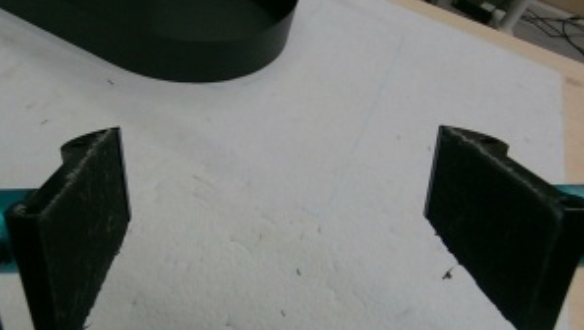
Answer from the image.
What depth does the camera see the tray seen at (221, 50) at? ~9.6 in
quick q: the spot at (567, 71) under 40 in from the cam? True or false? True
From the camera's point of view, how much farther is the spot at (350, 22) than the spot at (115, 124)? ~5.3 in
